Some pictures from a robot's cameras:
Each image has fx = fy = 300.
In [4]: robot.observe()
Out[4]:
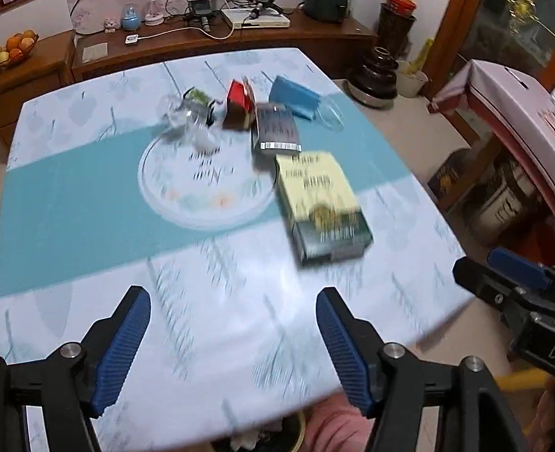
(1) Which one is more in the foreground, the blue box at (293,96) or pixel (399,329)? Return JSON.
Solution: {"answer": "pixel (399,329)"}
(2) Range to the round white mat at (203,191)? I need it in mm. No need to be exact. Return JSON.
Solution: {"answer_mm": 386}
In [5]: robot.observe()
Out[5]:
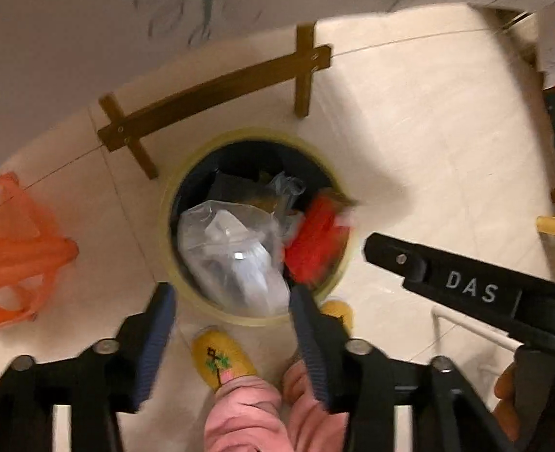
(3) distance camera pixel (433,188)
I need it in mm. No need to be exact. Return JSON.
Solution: {"answer_mm": 625}
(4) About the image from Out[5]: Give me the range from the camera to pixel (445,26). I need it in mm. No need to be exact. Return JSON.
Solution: {"answer_mm": 632}
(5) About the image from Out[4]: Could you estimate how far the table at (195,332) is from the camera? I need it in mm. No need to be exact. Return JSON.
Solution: {"answer_mm": 296}
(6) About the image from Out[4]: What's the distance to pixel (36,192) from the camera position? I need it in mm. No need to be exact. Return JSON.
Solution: {"answer_mm": 335}
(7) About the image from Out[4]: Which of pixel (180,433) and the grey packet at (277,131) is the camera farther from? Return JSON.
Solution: {"answer": "grey packet at (277,131)"}
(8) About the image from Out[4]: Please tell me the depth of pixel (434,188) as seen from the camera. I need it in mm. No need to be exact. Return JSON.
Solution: {"answer_mm": 1427}
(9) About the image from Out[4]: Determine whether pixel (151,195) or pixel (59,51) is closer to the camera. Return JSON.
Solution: {"answer": "pixel (151,195)"}
